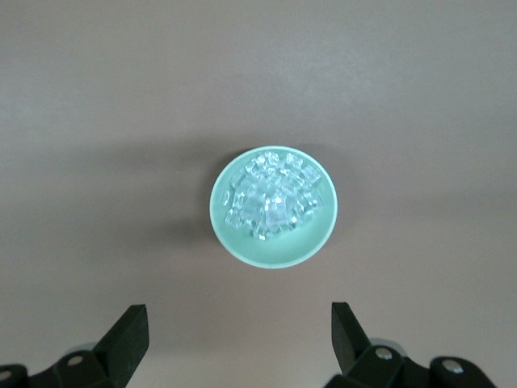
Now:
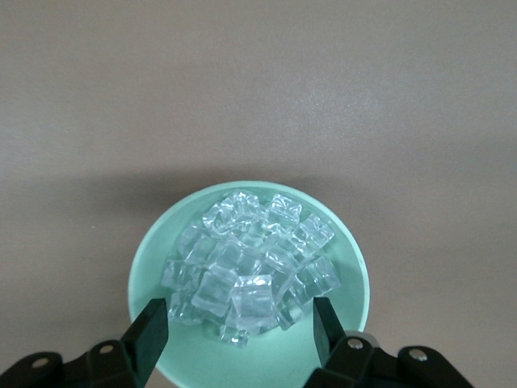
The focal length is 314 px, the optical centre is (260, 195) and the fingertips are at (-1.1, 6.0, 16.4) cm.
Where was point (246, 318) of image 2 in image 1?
[270, 221]
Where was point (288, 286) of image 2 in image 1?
[294, 206]
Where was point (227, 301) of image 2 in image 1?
[259, 213]
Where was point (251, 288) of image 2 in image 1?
[274, 204]
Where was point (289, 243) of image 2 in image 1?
[295, 181]
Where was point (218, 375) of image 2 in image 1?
[254, 253]
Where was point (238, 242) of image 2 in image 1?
[266, 181]
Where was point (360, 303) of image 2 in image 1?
[331, 217]
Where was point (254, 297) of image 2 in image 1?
[275, 209]
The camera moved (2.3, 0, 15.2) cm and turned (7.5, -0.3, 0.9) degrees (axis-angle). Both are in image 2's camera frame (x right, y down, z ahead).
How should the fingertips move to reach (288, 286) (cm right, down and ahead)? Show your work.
Same point in image 1: (294, 206)
Lens distortion: small
Corrected for the turn = (294, 206) rotated by (-7.5, 0.3, -0.9) degrees = (297, 247)
Disparity in y = 247 − 286 = -39 px
Pixels from centre = 247 − 195 = 52 px
Depth = (focal length × move down − pixels from centre × move ahead) / disparity = (314 × 0 − 52 × 15.2) / (-39) = (0 − 790.4) / (-39) = -790.4 / (-39) = 20.3 cm
Right of the camera = (x − centre x) × depth / focal length = (288 − 260) × 20.3 / 314 = 1.8 cm
Down from the camera = (y − centre y) × depth / focal length = (286 − 195) × 20.3 / 314 = 5.9 cm
Offset = (right, down, depth) − fingertips = (1.8, 5.9, 20.3) − (-1.1, 6.0, 16.4) = (2.9, -0.1, 3.9) cm
Between the fingers? no
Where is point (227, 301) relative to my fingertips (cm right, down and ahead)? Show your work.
Same point in image 1: (259, 213)
Lens distortion: small
Corrected for the turn = (259, 213) rotated by (-7.5, 0.3, -0.9) degrees = (261, 255)
Disparity in y = 255 − 301 = -46 px
Pixels from centre = 255 − 195 = 60 px
Depth = (focal length × move down − pixels from centre × move ahead) / disparity = (314 × 0 − 60 × 15.2) / (-46) = (0 − 912) / (-46) = -912 / (-46) = 19.8 cm
Right of the camera = (x − centre x) × depth / focal length = (227 − 260) × 19.8 / 314 = -2.1 cm
Down from the camera = (y − centre y) × depth / focal length = (301 − 195) × 19.8 / 314 = 6.7 cm
Offset = (right, down, depth) − fingertips = (-2.1, 6.7, 19.8) − (-1.1, 6.0, 16.4) = (-1.0, 0.7, 3.4) cm
Between the fingers? no
